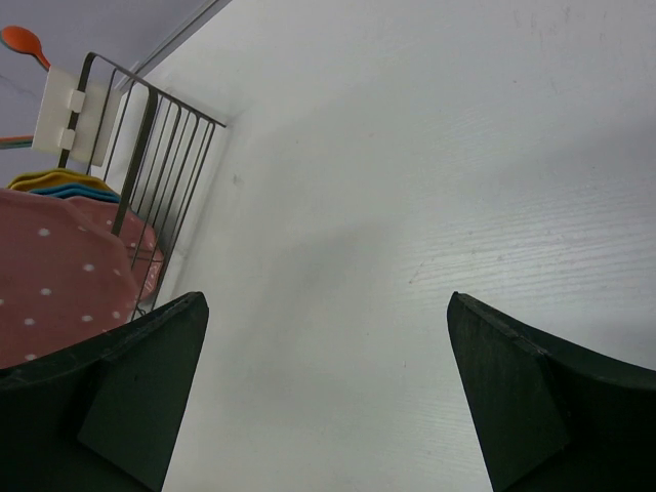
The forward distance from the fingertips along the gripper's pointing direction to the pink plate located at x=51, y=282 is 88 mm.
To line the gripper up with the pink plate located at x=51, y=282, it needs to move 200 mm to the left.
